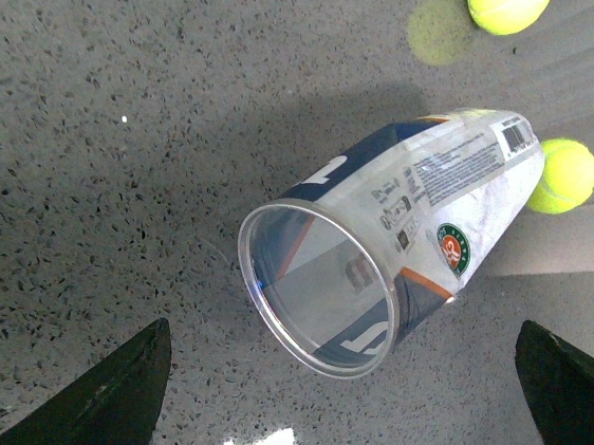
Find the left/right offset of the can relative to the tips of the gripper. right 1.6 cm
Forward distance along the tool axis, fingertips to the can? 4.9 cm
